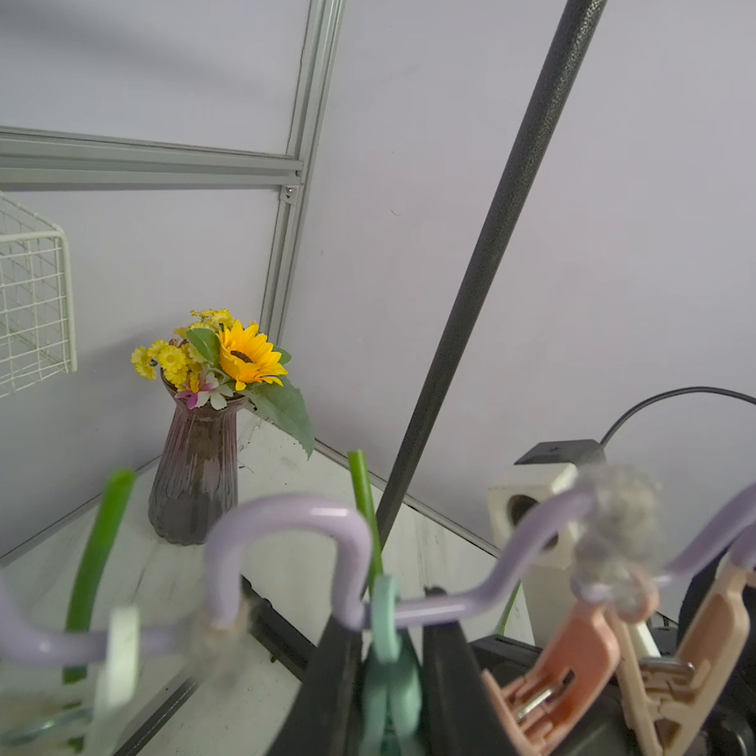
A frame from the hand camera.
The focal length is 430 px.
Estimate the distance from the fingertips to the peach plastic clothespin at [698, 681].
Around 11.1 cm, I'd say.
